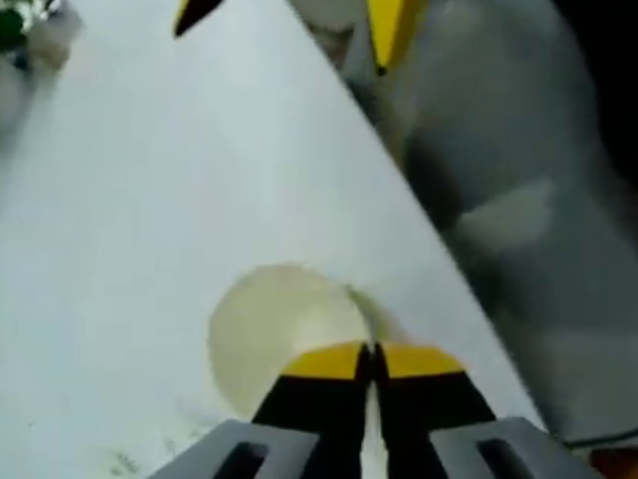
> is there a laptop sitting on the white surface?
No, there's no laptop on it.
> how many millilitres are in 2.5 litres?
There are 2500 millilitres in 2.5 litres.
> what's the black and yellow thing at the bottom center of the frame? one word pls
Gripper
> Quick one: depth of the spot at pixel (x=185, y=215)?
12.0 inches
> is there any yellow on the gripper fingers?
Yes, there is.
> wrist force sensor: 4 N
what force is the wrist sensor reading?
The wrist force sensor reads 4 N.
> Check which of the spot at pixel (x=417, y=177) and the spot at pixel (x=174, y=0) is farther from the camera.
the spot at pixel (x=174, y=0)
